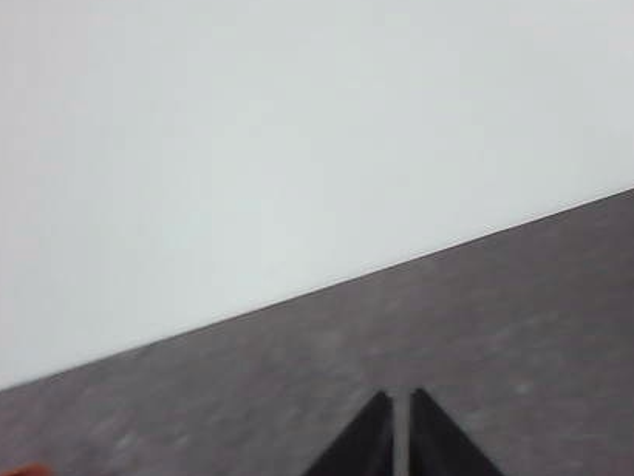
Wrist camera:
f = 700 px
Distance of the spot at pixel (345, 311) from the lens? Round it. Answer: about 0.76 meters
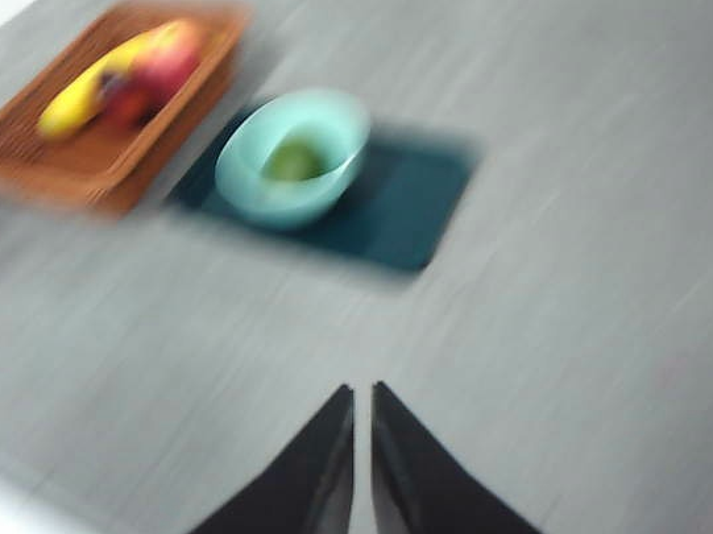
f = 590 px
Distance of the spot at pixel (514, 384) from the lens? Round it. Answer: about 0.43 meters
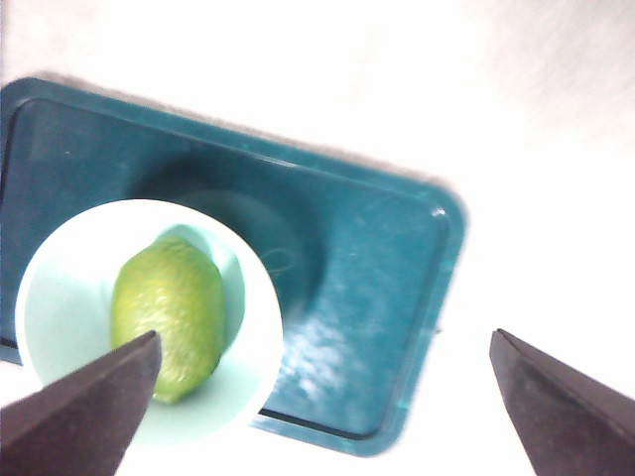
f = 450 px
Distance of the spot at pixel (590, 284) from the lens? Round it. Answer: about 0.26 meters
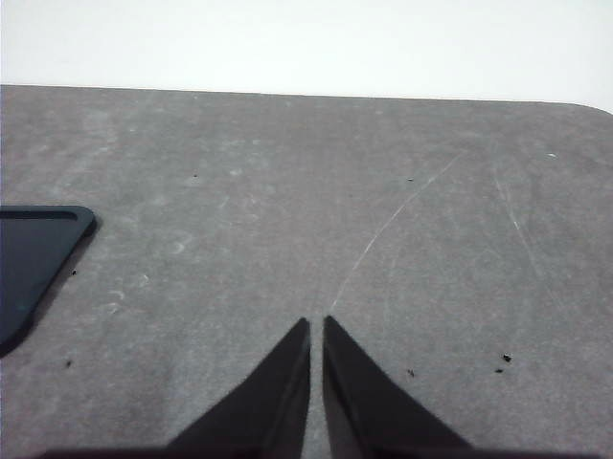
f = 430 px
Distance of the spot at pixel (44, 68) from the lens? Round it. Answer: about 0.66 meters
